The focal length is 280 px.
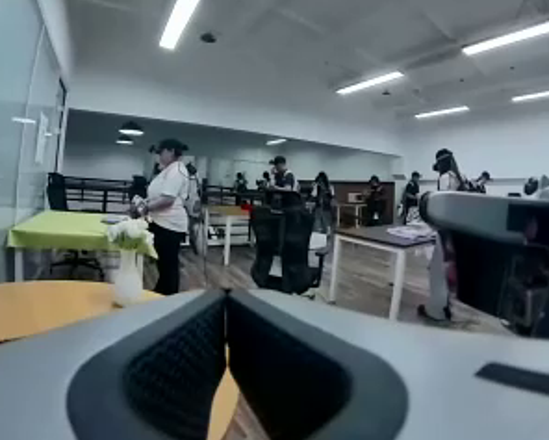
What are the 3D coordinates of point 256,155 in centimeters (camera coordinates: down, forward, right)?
(-145.2, 621.2, -37.4)

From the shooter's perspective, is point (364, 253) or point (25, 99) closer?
point (25, 99)

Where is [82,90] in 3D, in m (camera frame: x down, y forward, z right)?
(-1.883, 3.265, -2.872)

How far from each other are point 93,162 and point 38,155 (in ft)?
10.051

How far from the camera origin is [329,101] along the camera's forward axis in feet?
19.284

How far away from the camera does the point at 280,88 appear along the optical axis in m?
5.166

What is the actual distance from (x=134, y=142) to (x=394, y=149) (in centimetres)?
650.0

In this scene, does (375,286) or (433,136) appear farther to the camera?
(433,136)

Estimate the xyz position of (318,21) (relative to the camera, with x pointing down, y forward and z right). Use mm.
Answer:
(-3024, 3717, 809)

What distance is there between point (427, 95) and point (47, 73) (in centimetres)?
749.9

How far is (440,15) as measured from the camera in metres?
3.353

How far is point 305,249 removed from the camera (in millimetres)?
2243

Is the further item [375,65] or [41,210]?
[375,65]

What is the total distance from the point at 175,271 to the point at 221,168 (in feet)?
12.693

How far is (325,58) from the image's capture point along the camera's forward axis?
195.39 inches

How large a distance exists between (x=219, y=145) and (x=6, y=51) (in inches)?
193.95

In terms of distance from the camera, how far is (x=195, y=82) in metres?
4.232

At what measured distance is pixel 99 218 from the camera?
2.409 metres

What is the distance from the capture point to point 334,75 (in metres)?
5.708

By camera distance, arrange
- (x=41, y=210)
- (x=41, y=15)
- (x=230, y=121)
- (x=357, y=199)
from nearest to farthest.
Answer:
(x=41, y=15) < (x=41, y=210) < (x=230, y=121) < (x=357, y=199)

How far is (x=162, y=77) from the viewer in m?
3.902

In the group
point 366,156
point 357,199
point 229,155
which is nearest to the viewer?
point 229,155

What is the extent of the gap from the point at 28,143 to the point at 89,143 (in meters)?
3.463
